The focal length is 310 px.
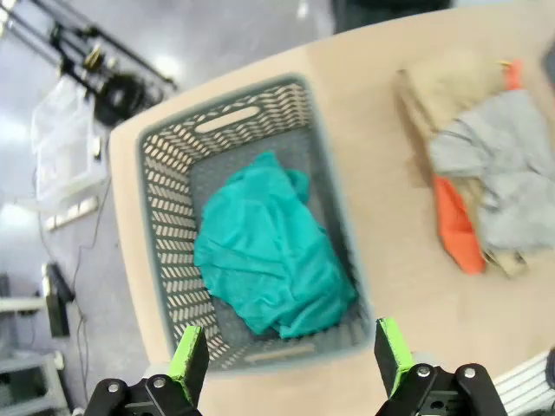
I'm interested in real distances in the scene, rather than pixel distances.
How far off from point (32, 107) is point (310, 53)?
102.44 inches

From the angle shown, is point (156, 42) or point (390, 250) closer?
point (390, 250)

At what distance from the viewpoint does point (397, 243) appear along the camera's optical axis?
39.9cm

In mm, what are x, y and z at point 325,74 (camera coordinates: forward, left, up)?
(438, -67, 225)

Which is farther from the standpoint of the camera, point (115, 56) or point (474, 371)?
point (115, 56)

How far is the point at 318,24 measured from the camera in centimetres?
137.4

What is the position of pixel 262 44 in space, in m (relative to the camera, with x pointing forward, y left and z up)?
(1.427, 0.100, 0.907)

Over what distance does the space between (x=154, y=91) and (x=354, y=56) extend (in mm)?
1425

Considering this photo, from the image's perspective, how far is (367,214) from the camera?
1.348 feet

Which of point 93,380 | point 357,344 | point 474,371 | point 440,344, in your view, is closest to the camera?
point 474,371

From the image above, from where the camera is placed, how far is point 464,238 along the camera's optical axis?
35.4 cm

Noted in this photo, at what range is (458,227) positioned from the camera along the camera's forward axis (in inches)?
14.10

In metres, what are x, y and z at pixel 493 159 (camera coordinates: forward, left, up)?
(0.313, -0.255, 0.075)

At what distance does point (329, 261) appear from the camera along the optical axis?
356 mm

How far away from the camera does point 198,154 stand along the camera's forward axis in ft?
1.454

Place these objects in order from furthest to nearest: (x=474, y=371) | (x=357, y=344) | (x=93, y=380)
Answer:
(x=93, y=380) > (x=357, y=344) > (x=474, y=371)

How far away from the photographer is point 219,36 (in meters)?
1.489

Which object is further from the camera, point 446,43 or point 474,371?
point 446,43

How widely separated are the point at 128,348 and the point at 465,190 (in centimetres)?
165.4

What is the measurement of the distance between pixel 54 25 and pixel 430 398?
3.999ft

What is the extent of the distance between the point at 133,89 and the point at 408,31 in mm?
1609

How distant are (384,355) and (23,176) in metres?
2.622

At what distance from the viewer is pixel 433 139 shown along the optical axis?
35.1 cm
